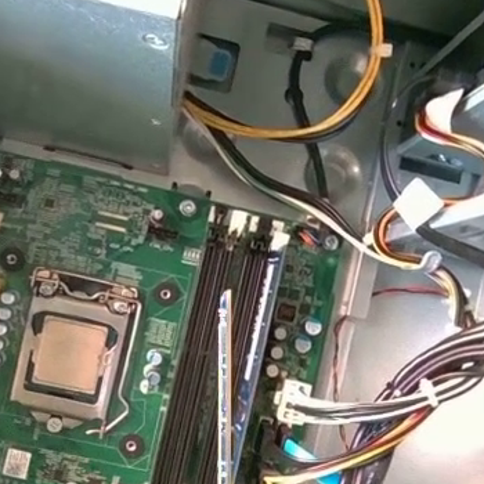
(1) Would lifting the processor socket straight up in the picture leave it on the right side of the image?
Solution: No.
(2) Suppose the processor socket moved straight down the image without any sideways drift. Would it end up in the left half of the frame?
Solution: Yes.
